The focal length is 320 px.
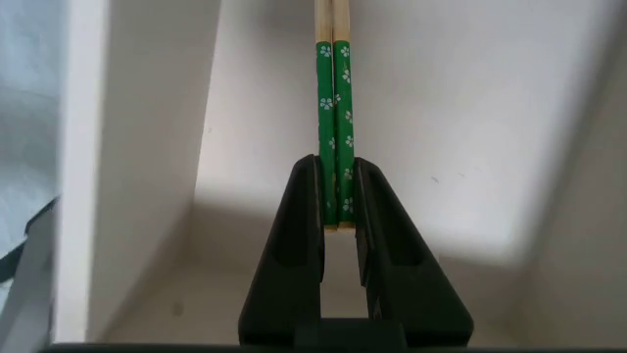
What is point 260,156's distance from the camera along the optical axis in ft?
0.986

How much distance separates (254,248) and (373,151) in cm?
14.7

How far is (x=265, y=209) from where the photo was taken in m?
0.306

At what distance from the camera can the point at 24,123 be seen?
0.673 metres

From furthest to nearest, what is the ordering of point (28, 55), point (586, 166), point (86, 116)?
point (28, 55)
point (586, 166)
point (86, 116)

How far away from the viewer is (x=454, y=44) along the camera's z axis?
0.887 feet

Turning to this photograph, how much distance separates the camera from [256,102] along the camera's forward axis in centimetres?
29.0

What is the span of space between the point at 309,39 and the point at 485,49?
150 millimetres

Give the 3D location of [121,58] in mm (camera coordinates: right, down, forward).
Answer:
(-93, -58, 157)

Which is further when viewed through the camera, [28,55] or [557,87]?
[28,55]

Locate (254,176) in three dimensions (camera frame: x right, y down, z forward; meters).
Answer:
(-0.054, 0.002, 0.303)

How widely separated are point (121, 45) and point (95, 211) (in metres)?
0.084

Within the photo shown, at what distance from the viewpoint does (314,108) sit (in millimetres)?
293

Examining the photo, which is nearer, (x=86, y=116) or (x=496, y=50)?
(x=86, y=116)

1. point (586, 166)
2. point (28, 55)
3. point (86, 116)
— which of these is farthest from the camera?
point (28, 55)

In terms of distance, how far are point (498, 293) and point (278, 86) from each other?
291mm

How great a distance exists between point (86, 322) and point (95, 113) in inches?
4.53

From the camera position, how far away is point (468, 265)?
0.310 m

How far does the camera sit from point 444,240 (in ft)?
1.007

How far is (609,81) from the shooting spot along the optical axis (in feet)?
0.859

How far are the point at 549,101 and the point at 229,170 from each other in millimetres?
292

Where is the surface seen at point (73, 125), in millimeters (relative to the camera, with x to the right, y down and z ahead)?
(-111, -24, 150)

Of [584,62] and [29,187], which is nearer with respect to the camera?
[584,62]
